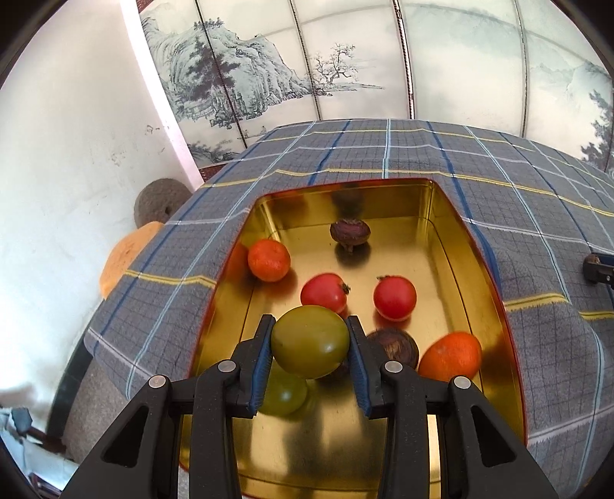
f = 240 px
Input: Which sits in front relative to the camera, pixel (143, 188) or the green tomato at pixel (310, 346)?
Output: The green tomato at pixel (310, 346) is the nearer one.
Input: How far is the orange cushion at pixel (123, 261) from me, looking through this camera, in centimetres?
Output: It's roughly 62 centimetres from the lens.
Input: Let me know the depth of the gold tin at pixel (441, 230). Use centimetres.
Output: Looks like 19 centimetres.
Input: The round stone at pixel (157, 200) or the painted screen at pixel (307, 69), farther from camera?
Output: The farther one is the round stone.
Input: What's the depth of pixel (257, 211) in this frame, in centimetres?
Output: Approximately 22 centimetres.
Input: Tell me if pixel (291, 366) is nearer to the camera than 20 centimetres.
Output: yes
